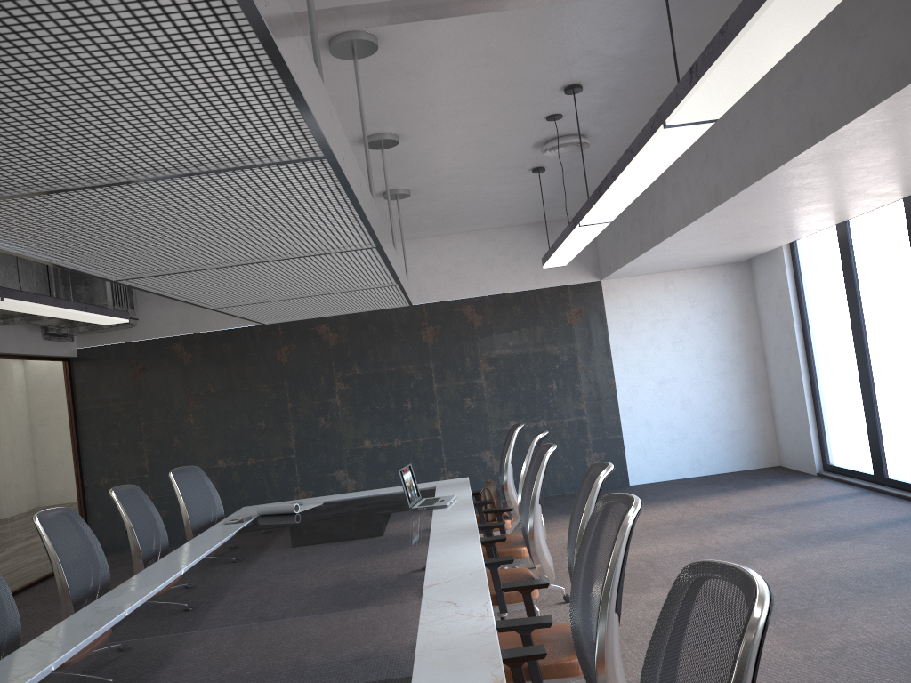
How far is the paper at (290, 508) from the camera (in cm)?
607.2
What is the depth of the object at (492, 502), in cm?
619.8
